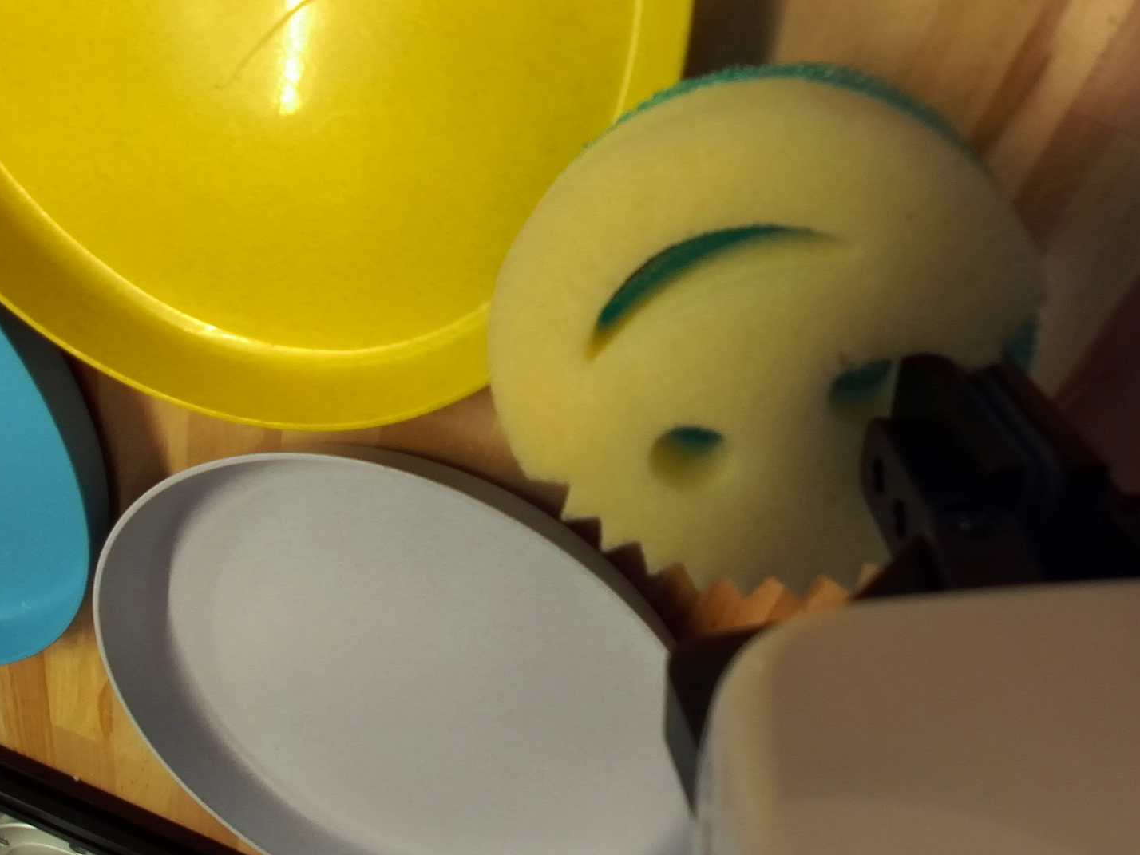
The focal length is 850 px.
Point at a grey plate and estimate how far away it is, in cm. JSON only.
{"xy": [387, 654], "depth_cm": 33.1}
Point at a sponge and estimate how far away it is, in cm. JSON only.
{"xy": [770, 243], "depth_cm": 14.1}
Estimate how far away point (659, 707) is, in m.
0.309
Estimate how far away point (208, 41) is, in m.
0.226
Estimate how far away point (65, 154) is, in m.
0.254
